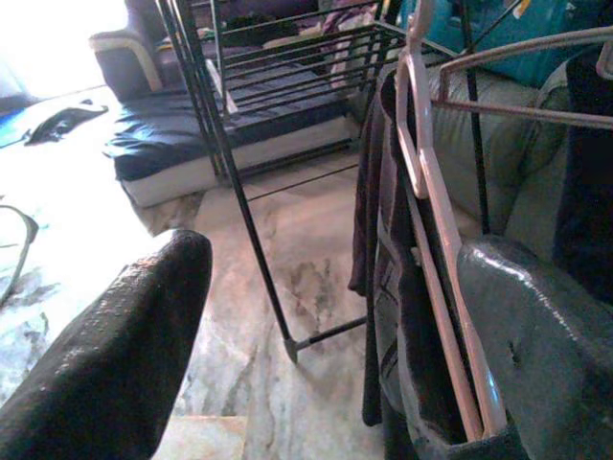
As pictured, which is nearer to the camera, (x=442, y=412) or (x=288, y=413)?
(x=442, y=412)

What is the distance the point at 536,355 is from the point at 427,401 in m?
0.122

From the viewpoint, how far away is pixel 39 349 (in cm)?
99.2

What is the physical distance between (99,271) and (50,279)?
14.8 centimetres

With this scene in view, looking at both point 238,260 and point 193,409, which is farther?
point 238,260

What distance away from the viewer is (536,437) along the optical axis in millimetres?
71

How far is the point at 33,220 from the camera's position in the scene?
127.7 centimetres

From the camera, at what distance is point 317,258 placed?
43.79 inches

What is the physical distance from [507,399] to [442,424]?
10.0 centimetres

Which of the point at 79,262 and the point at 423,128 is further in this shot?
the point at 79,262

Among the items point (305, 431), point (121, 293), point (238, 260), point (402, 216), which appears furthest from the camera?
point (238, 260)

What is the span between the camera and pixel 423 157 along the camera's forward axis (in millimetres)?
197

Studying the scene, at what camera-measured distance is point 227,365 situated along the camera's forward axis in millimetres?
901

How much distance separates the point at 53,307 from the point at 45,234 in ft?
1.189

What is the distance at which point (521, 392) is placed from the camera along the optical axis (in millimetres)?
75

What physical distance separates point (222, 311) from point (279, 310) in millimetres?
242

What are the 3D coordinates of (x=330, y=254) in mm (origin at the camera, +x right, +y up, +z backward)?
(59, -70, -1120)

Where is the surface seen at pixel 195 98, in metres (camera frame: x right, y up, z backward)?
(-0.330, 0.380, -1.123)

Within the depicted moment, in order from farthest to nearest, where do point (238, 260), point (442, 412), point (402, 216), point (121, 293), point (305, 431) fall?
point (238, 260) > point (305, 431) > point (402, 216) > point (442, 412) > point (121, 293)

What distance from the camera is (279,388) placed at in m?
0.845

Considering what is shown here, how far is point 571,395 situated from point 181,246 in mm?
75

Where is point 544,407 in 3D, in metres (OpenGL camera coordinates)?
(0.041, -0.031, -0.068)

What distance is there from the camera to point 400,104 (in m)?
0.229
